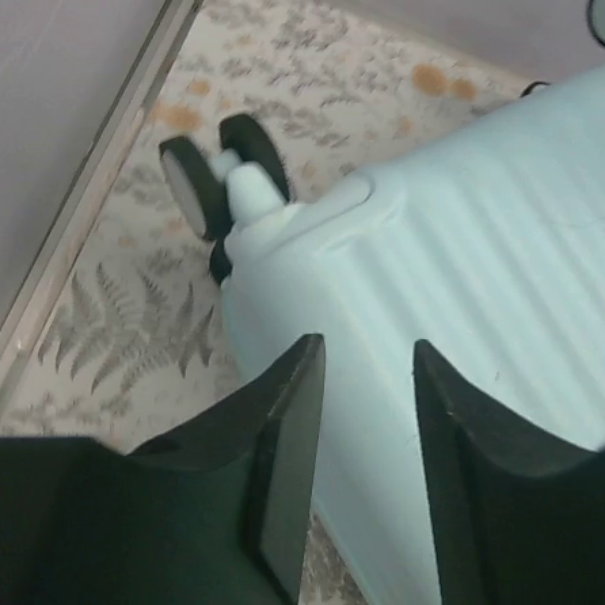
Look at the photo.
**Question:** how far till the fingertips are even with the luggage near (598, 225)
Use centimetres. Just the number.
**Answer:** 11.6

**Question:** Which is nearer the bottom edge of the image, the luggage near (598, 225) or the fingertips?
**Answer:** the fingertips

